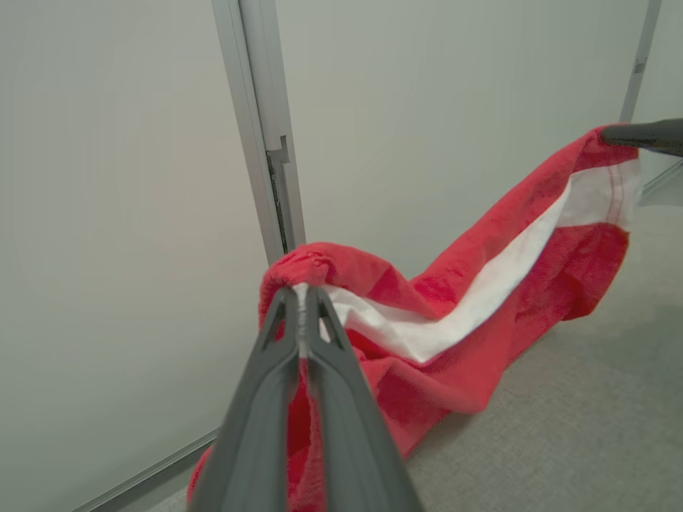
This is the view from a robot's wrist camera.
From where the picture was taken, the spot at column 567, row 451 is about 23 cm away.
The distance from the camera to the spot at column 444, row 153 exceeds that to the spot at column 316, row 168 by 15 cm.
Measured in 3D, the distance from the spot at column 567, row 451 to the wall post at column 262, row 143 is 40 cm.
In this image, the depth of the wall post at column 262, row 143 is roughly 41 cm.
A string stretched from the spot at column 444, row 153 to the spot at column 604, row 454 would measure 50 cm.
